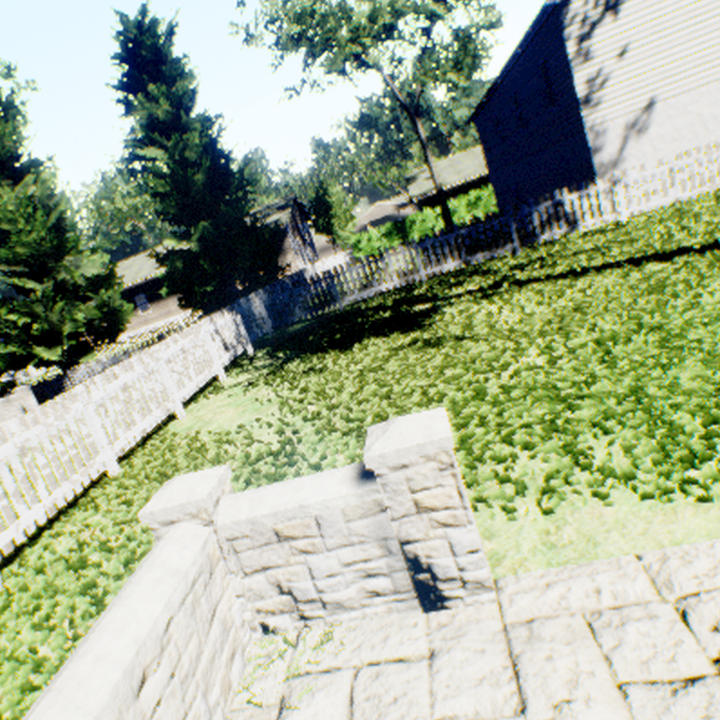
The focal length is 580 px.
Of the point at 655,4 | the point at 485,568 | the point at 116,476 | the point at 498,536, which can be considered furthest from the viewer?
the point at 655,4

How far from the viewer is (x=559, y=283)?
11.0 metres

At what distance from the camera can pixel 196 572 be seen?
2.84 m

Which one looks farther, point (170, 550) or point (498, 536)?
point (498, 536)

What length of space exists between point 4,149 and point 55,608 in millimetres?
21772

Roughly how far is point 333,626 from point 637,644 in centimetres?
151

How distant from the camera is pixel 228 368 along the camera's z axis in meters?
13.9

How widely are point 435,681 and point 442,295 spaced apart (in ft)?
40.2

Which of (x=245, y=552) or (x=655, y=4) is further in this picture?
(x=655, y=4)

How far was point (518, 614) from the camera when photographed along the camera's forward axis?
300 centimetres

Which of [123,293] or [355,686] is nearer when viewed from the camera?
[355,686]

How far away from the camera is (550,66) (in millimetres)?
18846

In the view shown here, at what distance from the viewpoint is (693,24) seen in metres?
16.8

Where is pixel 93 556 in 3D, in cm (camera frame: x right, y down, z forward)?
(-268, 197, 539)

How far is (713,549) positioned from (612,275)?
25.3ft

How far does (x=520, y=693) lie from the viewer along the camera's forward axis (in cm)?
252

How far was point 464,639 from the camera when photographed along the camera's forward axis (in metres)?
2.91

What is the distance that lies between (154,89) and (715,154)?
17.5 metres

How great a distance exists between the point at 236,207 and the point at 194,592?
1956 cm

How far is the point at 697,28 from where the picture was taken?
55.3 ft

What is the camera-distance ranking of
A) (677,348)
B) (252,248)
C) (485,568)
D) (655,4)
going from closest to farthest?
(485,568) < (677,348) < (655,4) < (252,248)

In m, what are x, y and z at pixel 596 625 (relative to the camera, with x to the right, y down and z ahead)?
(1.06, 1.23, 2.80)

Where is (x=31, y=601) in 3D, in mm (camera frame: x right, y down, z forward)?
(-2906, 2140, 4660)
